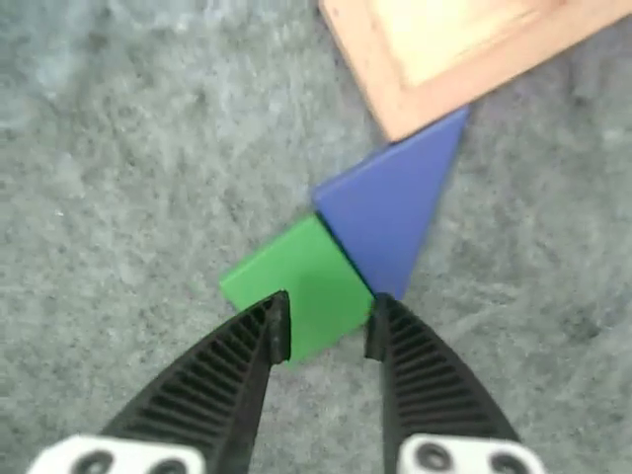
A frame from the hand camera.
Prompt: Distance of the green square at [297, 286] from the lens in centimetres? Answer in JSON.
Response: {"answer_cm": 13}

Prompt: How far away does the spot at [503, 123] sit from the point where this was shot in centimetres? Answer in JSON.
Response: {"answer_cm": 13}

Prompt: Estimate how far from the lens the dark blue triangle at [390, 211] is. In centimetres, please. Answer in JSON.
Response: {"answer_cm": 13}

